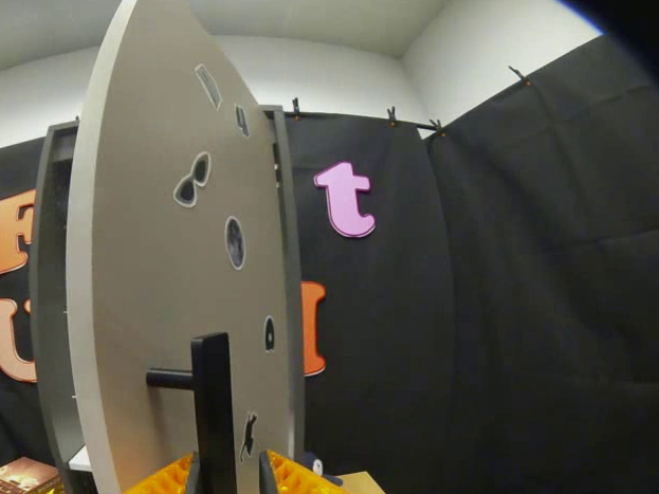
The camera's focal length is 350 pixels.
Which is closer to the camera if you compare the spot at [380, 453] and the spot at [14, 112]? Answer: The spot at [380, 453].
Judging from the image, how far is the spot at [14, 112] from the spot at [424, 459] in m? Answer: 2.607 meters.
distance the spot at [380, 453] and the spot at [409, 324]
In m, please. Answer: 0.490 meters.
Estimate how far from the lens the spot at [355, 365] is. In m, please. Answer: 0.989 meters.
Measure the straight-line distance from the spot at [424, 284] to the spot at [355, 365]. In m, please. Answer: 0.373 meters.
Camera distance of the spot at [409, 324] in m? Answer: 1.061 meters.
Is the spot at [424, 284] more distant from the camera than 0.5 meters? (Y/N) Answer: Y.
